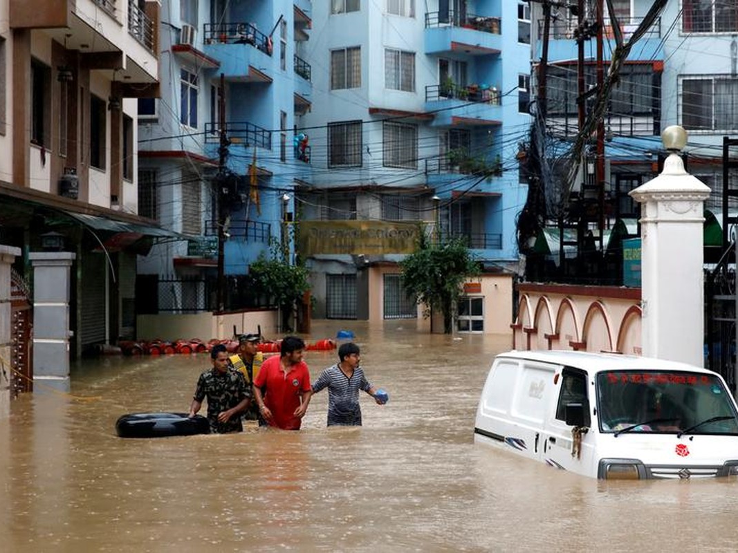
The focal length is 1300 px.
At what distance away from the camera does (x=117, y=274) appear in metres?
36.4

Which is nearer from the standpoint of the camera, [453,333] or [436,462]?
[436,462]

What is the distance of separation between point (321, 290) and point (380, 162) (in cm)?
648

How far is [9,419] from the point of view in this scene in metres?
16.8

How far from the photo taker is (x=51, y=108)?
1128 inches

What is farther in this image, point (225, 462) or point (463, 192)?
point (463, 192)

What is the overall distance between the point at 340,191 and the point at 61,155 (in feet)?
94.6

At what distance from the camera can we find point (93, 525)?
1003 centimetres

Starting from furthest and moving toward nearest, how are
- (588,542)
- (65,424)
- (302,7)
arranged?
(302,7)
(65,424)
(588,542)

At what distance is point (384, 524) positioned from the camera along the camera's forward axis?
9.97m

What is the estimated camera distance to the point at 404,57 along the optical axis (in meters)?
58.3

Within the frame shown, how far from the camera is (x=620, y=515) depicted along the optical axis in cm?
1012

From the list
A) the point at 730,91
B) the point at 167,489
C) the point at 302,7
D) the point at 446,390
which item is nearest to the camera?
the point at 167,489

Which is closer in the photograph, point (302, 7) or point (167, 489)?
point (167, 489)

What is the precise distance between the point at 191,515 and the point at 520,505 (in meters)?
2.69

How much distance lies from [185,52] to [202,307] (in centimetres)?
862

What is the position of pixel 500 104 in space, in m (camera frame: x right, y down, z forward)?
(5.98, -7.85, 59.24)

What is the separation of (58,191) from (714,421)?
66.0 feet

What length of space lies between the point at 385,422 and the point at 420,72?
4129 centimetres

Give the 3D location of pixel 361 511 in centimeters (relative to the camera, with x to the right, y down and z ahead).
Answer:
(-6, 190, 1051)

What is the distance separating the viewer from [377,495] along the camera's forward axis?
11266mm

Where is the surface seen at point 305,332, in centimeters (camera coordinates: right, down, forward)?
(-235, 208, 4810)

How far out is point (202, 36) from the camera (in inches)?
1831
